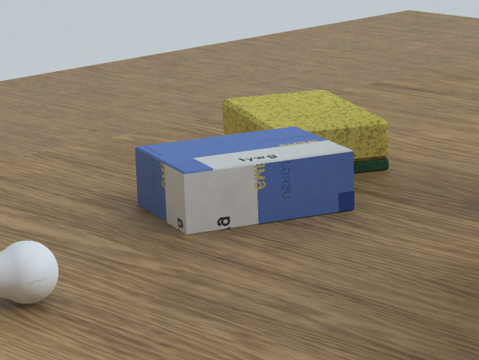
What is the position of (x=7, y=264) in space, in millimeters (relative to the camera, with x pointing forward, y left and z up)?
(685, 91, -33)

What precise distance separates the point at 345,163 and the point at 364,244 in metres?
0.060

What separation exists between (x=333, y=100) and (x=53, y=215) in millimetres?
188

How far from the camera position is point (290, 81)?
5.810 m

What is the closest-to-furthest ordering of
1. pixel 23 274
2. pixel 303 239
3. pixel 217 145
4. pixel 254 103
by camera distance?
pixel 23 274, pixel 303 239, pixel 217 145, pixel 254 103

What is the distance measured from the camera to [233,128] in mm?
942

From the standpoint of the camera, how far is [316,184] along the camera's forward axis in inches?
31.82

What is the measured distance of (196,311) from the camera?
68.0 centimetres

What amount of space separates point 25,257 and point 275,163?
0.509ft

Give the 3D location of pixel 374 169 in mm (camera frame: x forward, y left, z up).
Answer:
(893, -69, 6)

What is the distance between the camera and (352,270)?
0.726 meters

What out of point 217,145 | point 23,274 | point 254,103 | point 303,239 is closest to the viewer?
point 23,274

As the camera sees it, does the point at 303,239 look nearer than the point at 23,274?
No

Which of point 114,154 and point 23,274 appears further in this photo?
point 114,154

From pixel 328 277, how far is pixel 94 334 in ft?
0.362

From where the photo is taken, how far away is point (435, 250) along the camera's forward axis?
2.459ft

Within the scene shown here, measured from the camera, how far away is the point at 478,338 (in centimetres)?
63.7

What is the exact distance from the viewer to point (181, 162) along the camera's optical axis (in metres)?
0.800

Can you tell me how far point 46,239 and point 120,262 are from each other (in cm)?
5.5

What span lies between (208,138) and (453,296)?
20.0 centimetres

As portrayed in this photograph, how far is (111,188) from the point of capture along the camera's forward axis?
2.884ft

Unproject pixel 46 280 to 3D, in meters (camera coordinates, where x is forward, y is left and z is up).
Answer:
(0.687, 0.076, -0.039)
